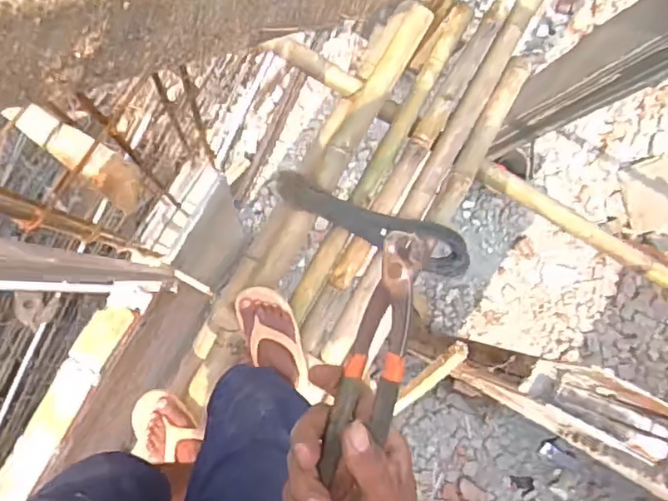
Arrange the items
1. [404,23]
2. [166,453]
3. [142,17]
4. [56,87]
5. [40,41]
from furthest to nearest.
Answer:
1. [404,23]
2. [166,453]
3. [142,17]
4. [56,87]
5. [40,41]

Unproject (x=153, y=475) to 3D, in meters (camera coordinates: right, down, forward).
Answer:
(-0.257, 0.320, 0.829)

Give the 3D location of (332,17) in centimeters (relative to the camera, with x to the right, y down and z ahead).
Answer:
(-0.2, -23.1, 58.4)

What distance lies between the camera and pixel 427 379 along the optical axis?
6.452 ft

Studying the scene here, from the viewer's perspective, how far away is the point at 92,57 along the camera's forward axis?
25.7 centimetres

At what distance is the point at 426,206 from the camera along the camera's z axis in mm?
1304

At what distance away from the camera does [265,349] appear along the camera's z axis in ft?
3.866

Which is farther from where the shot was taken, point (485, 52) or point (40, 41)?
point (485, 52)

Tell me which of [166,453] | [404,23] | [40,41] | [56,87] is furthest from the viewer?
[404,23]

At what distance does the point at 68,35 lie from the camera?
0.764 ft

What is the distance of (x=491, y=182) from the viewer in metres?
1.399

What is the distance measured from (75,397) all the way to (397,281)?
3.596 feet

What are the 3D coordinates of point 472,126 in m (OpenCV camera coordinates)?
(0.315, -0.280, 1.329)

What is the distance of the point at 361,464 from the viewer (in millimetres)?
354

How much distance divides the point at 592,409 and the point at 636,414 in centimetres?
9.3

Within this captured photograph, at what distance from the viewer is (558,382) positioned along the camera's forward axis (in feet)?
4.588

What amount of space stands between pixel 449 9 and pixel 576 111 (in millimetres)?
994

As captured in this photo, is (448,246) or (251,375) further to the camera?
(448,246)

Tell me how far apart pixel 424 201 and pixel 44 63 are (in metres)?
1.115

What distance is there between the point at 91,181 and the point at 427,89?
36.28 inches

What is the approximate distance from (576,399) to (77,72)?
140.9 cm

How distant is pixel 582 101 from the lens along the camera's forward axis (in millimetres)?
2038

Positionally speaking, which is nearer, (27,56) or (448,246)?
(27,56)
